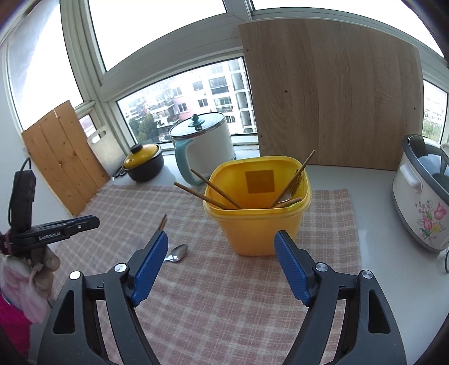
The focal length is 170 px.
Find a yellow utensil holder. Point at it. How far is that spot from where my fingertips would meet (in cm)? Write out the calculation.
Where the fingertips would meet: at (223, 234), depth: about 12.9 cm
Yellow utensil holder: at (256, 213), depth: about 19.3 cm
Forward = object depth - fingertip depth = 19.3 - 12.9 = 6.4 cm
Right of the fingertips: about 3.9 cm
Down from the fingertips: about -0.6 cm
Total distance = sqrt(forward^2 + right^2 + down^2) = sqrt(6.4^2 + 3.9^2 + (-0.6)^2) = 7.5 cm
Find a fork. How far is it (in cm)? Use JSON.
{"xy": [293, 187], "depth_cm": 25.4}
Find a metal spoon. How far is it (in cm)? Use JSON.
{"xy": [176, 253], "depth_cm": 32.5}
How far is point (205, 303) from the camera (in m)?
0.244
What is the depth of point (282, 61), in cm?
31.9
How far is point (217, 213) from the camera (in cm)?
21.0
